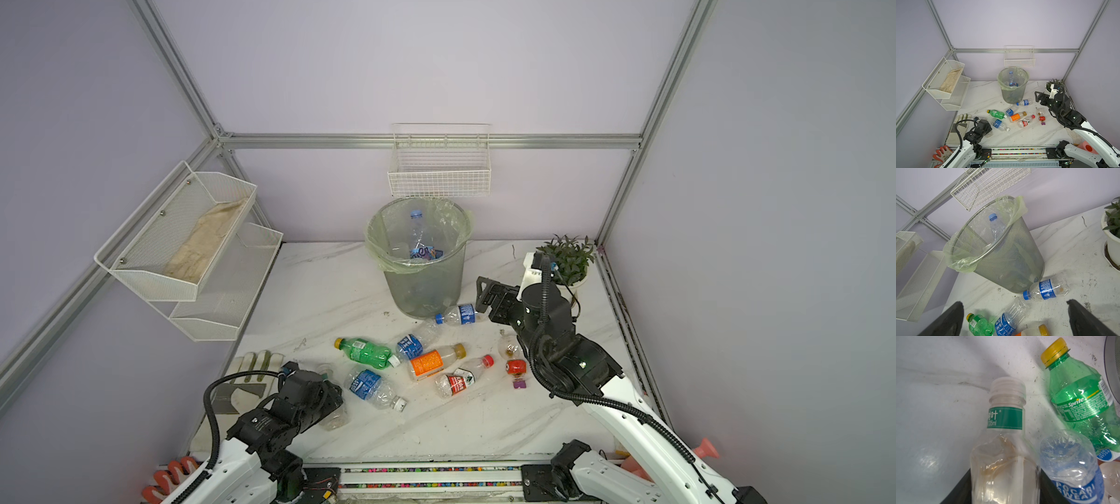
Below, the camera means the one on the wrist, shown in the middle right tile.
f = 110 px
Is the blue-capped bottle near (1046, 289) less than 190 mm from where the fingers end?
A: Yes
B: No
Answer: B
